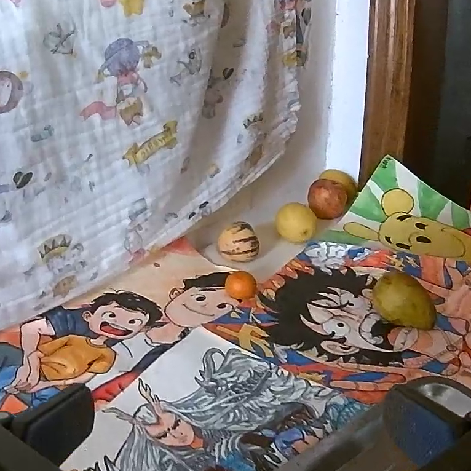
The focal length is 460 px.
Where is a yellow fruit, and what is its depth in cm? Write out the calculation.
Location: (294, 221)
Opposite edges: (275, 223), (317, 223)
Span in the image = 317 - 275 = 42 px
Physical span ≈ 5.8 cm
Distance from the camera = focal length × physical span / span in the image = 460 × 5.8 / 42 = 63.5 cm
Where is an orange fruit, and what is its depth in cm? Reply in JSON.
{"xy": [240, 284], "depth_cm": 50.1}
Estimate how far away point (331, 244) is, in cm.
61.5
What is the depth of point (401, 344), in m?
0.434
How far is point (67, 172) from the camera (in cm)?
38.4
